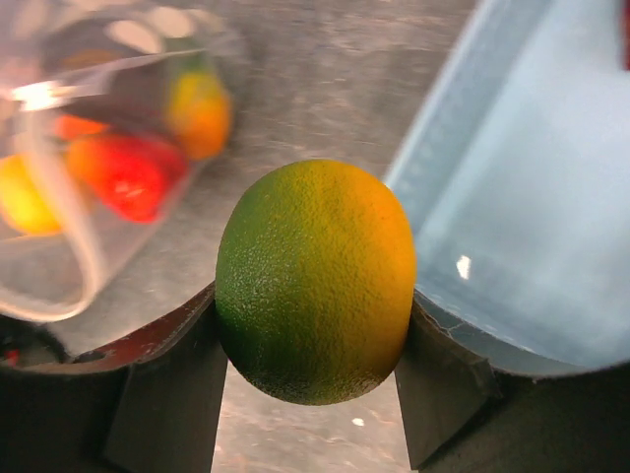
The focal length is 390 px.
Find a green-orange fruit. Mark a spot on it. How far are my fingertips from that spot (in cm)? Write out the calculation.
Where the fingertips would meet: at (310, 281), depth ≈ 14.9 cm
Green-orange fruit: at (315, 266), depth ≈ 9.6 cm
Ahead = object depth − fingertip depth = 9.6 − 14.9 = -5.3 cm
Right of the fingertips ≈ 0.2 cm
Down from the fingertips ≈ -1.0 cm
Total distance = √(ahead² + right² + down²) = √((-5.3)² + 0.2² + (-1.0)²) = 5.4 cm
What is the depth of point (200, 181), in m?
0.382
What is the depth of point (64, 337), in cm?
44.8
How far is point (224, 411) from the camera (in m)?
0.383
